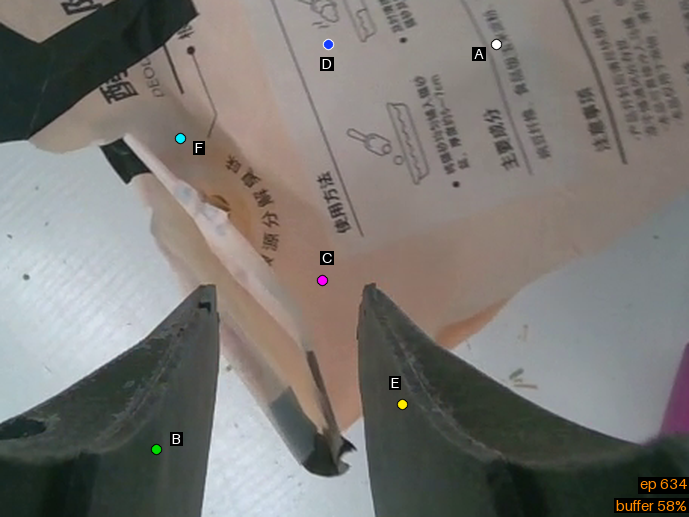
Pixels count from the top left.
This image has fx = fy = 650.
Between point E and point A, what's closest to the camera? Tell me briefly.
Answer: Between point E and point A, the lens is nearest to point E.
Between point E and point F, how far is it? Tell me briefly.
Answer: The 3D distance between point F and point E comes to 12.2 centimeters.
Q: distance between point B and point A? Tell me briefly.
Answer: A string stretched from point B to point A would measure 15.4 centimeters.
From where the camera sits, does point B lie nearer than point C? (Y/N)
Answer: Y
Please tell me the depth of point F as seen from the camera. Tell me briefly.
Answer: The depth of point F is 18.5 centimeters.
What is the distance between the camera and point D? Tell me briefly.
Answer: In this image, the depth of point D is roughly 18.9 centimeters.
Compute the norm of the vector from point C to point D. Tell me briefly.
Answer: Point C and point D are 7.0 centimeters apart.
